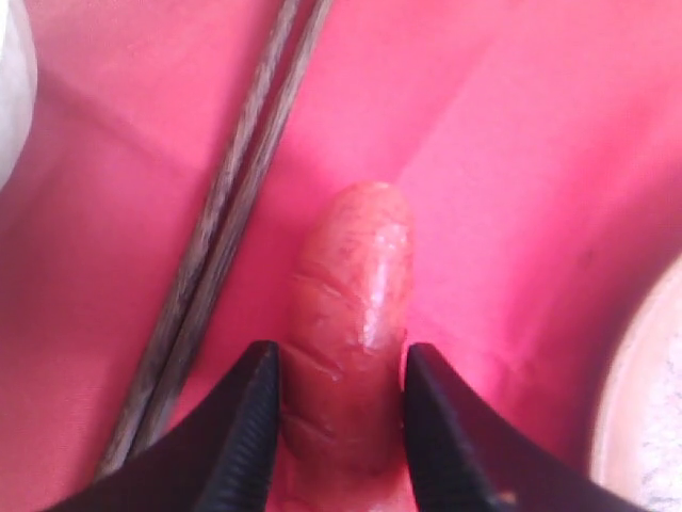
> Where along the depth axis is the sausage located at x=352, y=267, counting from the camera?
10.3cm
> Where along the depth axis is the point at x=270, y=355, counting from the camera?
10.5cm
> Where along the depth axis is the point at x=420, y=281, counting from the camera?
13.4cm
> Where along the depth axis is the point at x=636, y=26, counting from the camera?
14.1cm
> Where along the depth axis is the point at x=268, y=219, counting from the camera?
13.6cm
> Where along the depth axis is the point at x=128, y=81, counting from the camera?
14.0cm
